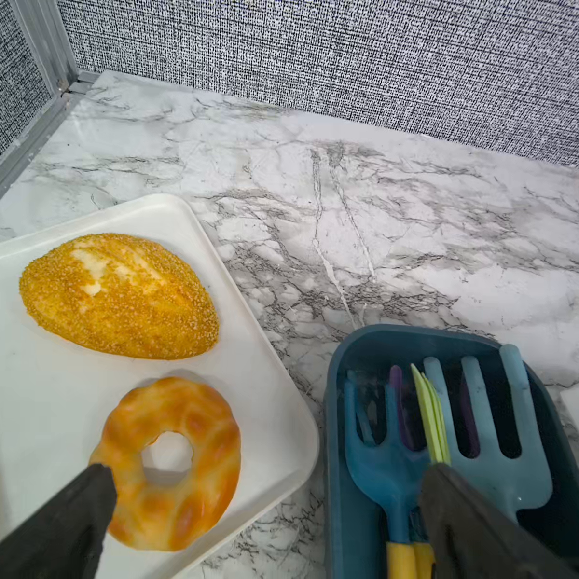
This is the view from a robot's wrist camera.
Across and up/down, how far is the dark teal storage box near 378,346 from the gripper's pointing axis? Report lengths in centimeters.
9.1 centimeters to the right / 6.0 centimeters down.

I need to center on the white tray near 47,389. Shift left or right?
Left.

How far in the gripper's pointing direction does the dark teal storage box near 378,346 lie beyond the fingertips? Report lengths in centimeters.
Approx. 14.7 centimeters.

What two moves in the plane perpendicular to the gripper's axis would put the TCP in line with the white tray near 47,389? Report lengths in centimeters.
17.1 centimeters to the left / 9.1 centimeters down.

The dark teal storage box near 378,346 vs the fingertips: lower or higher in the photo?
Higher.

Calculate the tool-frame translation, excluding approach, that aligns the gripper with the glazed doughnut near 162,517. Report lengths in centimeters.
6.2 centimeters to the left / 12.0 centimeters down.

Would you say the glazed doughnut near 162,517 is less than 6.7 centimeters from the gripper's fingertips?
No.

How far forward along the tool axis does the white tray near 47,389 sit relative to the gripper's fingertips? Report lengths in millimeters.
Approx. 136 millimeters.

